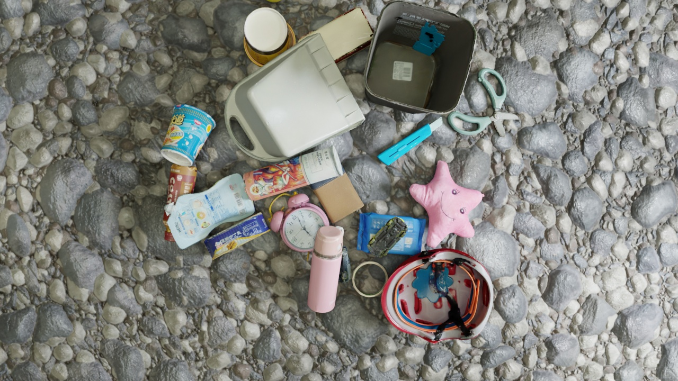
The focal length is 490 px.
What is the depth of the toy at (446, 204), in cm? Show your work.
Edge pixels: (440, 160), (465, 237)
Physical span parallel to the image plane ≈ 19.0 cm
Span in pixels = √((465 − 440)² + (237 − 160)²) = 81 px
Distance from the camera = focal length × physical span / span in pixels = 490 × 19.0 / 81 = 114.9 cm
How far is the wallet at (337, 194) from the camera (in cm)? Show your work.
Edge pixels: (326, 180), (346, 216)
Physical span parallel to the image plane ≈ 9.7 cm
Span in pixels = √((346 − 326)² + (216 − 180)²) = 41 px
Distance from the camera = focal length × physical span / span in pixels = 490 × 9.7 / 41 = 115.9 cm
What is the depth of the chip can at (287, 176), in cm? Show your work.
Edge pixels: (244, 189), (339, 160)
Physical span parallel to the image plane ≈ 22.2 cm
Span in pixels = √((339 − 244)² + (189 − 160)²) = 99 px
Distance from the camera = focal length × physical span / span in pixels = 490 × 22.2 / 99 = 109.9 cm
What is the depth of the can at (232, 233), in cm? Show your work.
Edge pixels: (207, 250), (265, 221)
Physical span parallel to the image plane ≈ 14.6 cm
Span in pixels = √((265 − 207)² + (250 − 221)²) = 65 px
Distance from the camera = focal length × physical span / span in pixels = 490 × 14.6 / 65 = 110.1 cm
